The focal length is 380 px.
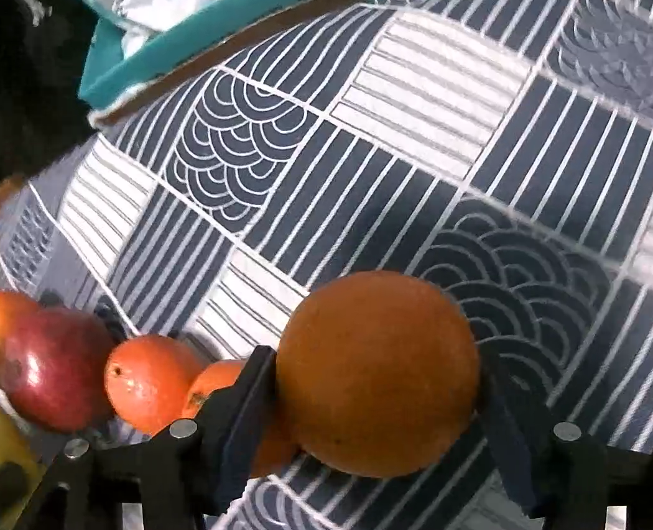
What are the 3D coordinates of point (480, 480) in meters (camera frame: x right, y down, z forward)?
(0.053, 0.079, 0.114)

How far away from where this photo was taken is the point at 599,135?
12.6 centimetres

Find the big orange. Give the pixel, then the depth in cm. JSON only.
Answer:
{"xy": [379, 373], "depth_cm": 8.8}

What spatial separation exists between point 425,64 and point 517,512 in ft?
0.63

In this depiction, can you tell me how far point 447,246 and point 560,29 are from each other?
12.7 centimetres

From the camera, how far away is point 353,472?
0.10 meters

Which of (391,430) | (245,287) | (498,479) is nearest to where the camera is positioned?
(391,430)

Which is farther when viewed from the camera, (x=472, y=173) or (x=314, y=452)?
(x=472, y=173)

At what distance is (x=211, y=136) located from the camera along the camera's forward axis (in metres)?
0.19

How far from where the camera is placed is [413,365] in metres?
0.09

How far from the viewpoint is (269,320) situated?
164mm

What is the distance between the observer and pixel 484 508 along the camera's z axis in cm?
11.0

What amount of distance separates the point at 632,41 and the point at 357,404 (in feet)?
0.67

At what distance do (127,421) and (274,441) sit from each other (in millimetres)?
75

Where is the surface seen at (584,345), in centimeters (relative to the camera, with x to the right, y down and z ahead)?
(9.0, 2.9, 11.1)

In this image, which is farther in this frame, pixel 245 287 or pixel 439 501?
pixel 245 287

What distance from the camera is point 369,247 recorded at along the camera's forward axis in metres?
0.16

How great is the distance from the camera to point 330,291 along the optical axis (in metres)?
0.11
